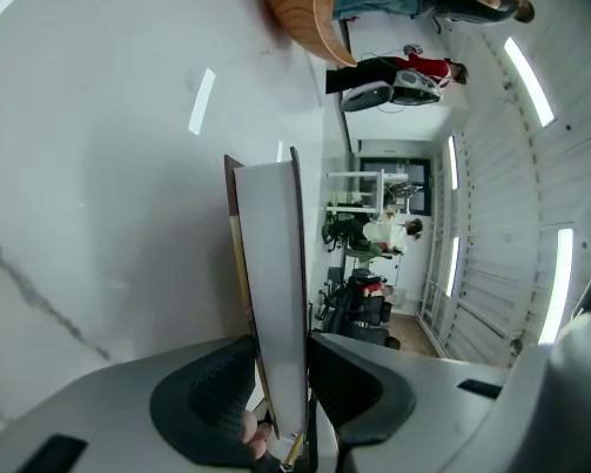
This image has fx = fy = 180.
Between the surface at column 349, row 116 and the surface at column 324, row 174, which is further from where the shot was taken? Tell me briefly.
Looks like the surface at column 349, row 116.
Range to the surface at column 432, row 301? Tell me briefly.
14.7 feet, roughly.
The surface at column 420, row 270 is further than the surface at column 330, row 177 by how much? Tell me briefly.
It's 7.4 feet farther away.
What's the distance to the surface at column 382, row 284 from the camera position? Tell me briefly.
The camera is 12.6 feet from the surface at column 382, row 284.
What's the depth of the surface at column 400, row 230 in this frame? Tell me briefly.
8.5 feet from the camera.
